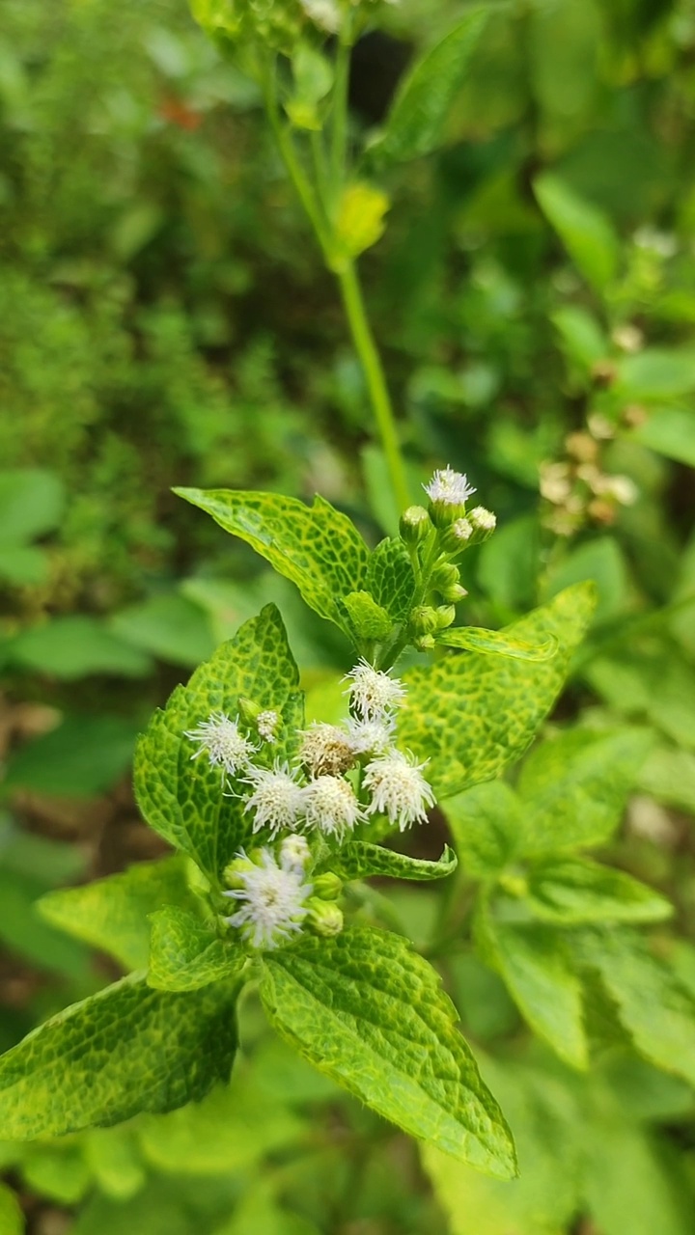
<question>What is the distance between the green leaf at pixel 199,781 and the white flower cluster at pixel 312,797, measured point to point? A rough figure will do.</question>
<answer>1 centimetre.</answer>
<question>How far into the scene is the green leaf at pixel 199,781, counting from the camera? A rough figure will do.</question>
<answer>10 centimetres.</answer>
